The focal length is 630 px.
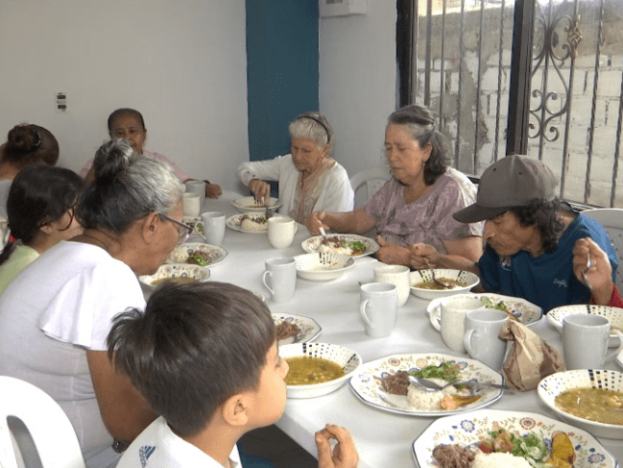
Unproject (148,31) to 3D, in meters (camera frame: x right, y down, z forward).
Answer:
(-1.09, -1.35, 4.30)

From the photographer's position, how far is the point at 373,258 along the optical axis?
235 centimetres

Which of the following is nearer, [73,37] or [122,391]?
[122,391]

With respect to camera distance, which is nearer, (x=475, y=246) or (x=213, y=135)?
(x=475, y=246)

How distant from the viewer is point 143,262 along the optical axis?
155cm

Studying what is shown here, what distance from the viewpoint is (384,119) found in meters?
4.07

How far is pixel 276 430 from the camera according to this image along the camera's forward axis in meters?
2.50

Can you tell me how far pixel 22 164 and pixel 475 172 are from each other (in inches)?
96.5

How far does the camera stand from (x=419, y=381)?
1.25 metres

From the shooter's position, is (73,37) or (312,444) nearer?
(312,444)

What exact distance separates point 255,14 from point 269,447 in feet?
10.3

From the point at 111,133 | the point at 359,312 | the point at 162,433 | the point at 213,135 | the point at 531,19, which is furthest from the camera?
the point at 213,135

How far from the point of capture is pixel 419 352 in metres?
1.47

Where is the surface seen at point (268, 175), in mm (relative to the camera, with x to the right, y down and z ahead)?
(-262, -358, 3891)

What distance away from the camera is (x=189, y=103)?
455 centimetres

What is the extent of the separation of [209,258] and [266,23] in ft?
8.15

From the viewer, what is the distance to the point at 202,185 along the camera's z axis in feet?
10.9

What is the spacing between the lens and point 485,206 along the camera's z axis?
6.25 feet

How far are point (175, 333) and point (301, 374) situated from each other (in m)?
0.45

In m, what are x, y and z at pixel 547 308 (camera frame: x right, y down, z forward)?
(0.75, 0.24, 1.99)

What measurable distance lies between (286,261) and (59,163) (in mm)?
2768

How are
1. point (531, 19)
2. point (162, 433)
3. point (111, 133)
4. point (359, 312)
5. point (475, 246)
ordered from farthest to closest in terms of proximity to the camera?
point (111, 133)
point (531, 19)
point (475, 246)
point (359, 312)
point (162, 433)

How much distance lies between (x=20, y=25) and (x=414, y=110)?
102 inches
